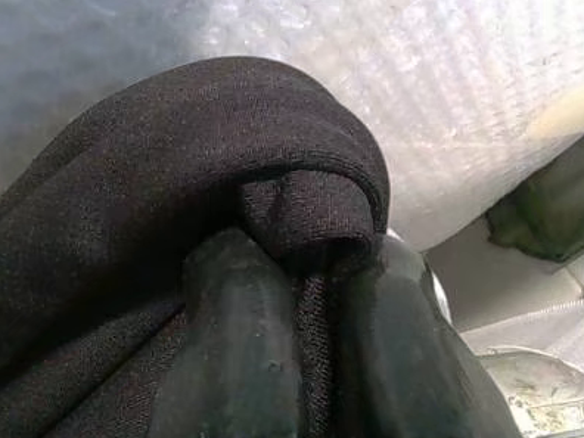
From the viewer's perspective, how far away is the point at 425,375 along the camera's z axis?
6.3cm

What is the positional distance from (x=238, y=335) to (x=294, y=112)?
0.037 m

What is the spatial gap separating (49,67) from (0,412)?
65mm

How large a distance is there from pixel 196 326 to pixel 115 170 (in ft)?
0.112

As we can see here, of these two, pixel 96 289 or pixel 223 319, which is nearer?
pixel 223 319

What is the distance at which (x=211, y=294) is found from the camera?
7.5 centimetres

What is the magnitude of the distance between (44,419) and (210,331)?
0.057 meters

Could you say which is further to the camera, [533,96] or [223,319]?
[533,96]

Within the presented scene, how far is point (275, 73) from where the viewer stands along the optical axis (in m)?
0.099

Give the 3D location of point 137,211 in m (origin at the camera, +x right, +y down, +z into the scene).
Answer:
(-0.023, -0.001, 0.088)

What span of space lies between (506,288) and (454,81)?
401 millimetres

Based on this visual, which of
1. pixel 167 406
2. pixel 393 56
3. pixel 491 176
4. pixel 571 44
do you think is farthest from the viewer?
pixel 491 176

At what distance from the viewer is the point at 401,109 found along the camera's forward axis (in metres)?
0.191

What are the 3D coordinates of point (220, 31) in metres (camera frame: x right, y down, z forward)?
(-0.015, -0.039, 0.124)

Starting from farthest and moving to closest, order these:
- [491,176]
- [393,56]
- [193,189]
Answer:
[491,176], [393,56], [193,189]

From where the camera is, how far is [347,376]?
71 millimetres

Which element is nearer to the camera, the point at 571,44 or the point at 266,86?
the point at 266,86

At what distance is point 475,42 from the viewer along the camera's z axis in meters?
0.179

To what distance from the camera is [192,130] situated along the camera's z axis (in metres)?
0.087

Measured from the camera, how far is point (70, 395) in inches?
4.12

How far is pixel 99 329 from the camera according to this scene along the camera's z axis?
0.327 feet

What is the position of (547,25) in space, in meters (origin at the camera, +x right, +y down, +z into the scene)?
(0.081, -0.062, 0.194)
